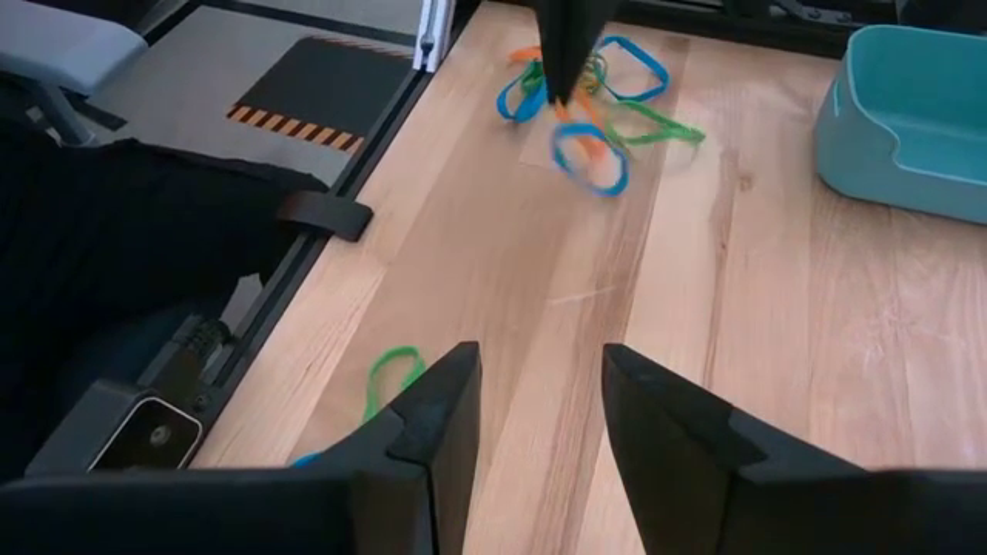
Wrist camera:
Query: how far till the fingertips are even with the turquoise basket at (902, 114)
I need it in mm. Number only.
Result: 269
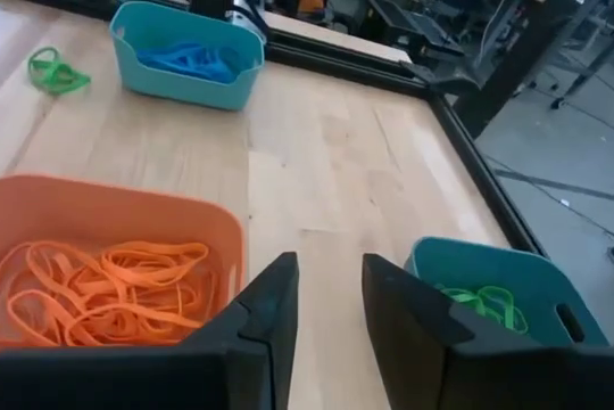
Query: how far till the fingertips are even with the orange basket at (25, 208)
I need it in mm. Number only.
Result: 113
